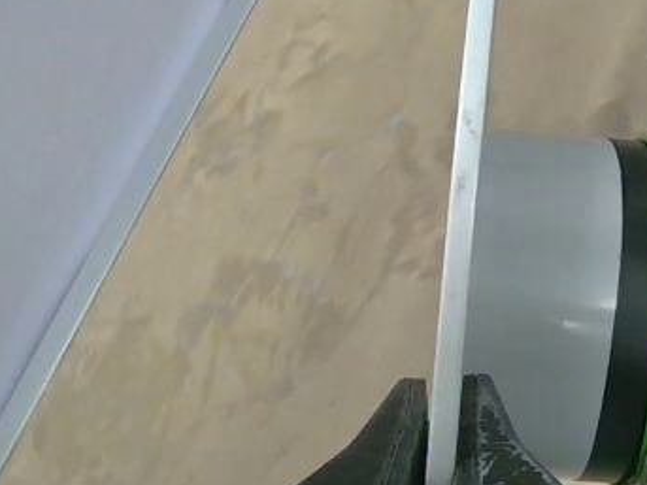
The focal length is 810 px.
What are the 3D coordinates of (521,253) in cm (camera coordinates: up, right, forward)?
(-0.2, 4.0, 16.0)

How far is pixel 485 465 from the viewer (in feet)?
0.32

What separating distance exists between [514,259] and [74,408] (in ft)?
1.50

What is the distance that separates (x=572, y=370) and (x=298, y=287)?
36.3cm

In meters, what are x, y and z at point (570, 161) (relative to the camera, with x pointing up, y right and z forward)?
(0.018, 0.054, 0.171)

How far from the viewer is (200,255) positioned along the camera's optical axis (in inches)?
21.57

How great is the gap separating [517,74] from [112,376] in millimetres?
320

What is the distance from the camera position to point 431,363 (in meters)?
0.46

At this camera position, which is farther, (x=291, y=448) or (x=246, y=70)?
(x=246, y=70)

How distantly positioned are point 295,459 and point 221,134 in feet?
0.72

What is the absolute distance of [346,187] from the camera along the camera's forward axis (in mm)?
513

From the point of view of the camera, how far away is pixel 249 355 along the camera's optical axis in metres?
0.51

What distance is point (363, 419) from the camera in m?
0.47

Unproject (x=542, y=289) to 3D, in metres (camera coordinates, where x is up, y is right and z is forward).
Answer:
(-0.009, 0.043, 0.156)

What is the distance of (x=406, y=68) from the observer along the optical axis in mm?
516

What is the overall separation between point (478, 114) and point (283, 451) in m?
0.40

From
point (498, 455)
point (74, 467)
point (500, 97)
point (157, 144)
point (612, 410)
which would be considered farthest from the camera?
point (157, 144)

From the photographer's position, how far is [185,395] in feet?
1.73

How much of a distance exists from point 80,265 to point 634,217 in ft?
1.62

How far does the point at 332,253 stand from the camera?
505 mm

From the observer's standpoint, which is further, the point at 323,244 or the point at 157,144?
the point at 157,144

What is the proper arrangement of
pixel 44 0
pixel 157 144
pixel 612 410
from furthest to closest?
pixel 157 144
pixel 44 0
pixel 612 410

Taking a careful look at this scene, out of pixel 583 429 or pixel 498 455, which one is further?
pixel 583 429
